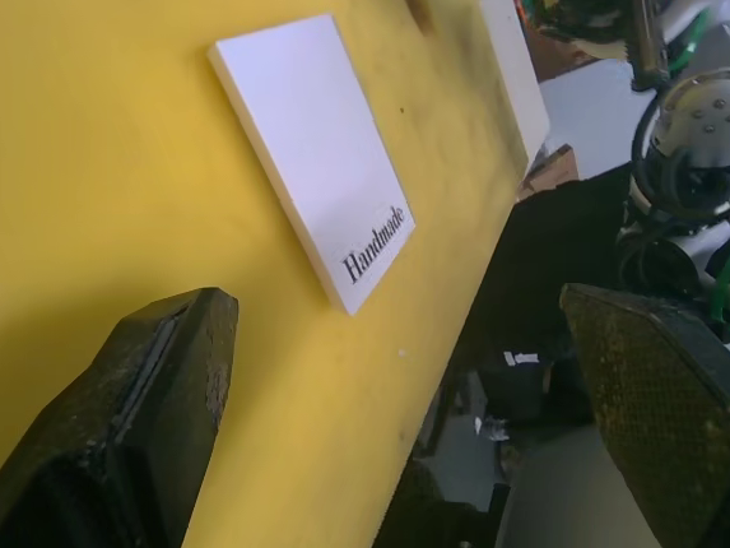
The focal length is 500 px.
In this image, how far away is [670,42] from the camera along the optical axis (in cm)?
24.4

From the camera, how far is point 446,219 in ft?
0.84

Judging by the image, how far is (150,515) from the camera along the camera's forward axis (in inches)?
2.42

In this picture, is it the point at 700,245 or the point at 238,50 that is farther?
the point at 700,245

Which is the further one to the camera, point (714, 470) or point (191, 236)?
point (191, 236)

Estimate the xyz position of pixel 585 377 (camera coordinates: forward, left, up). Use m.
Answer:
(0.094, -0.041, -0.019)

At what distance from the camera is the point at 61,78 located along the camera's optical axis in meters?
0.10

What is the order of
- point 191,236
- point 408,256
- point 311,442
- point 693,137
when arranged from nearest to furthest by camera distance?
point 191,236
point 311,442
point 408,256
point 693,137

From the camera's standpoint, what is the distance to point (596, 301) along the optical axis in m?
0.09

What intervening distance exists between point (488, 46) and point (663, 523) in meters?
0.39

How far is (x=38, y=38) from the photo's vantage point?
3.69 inches

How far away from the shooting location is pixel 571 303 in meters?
0.10

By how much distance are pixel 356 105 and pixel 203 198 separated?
7.8 cm

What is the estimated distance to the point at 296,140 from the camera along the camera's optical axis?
0.14 meters

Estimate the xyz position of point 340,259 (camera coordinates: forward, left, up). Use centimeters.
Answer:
(14.9, 0.7, 0.4)

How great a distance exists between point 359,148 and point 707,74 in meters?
0.23

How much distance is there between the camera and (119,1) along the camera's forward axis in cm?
11.0

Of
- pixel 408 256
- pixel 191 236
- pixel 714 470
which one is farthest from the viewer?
pixel 408 256

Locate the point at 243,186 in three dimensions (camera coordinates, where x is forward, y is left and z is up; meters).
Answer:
(0.132, 0.032, 0.023)

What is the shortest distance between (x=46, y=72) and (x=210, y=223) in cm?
4.5

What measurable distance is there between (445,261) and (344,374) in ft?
0.34

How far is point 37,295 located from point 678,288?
39.8 cm

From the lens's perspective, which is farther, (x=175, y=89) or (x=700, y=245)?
(x=700, y=245)
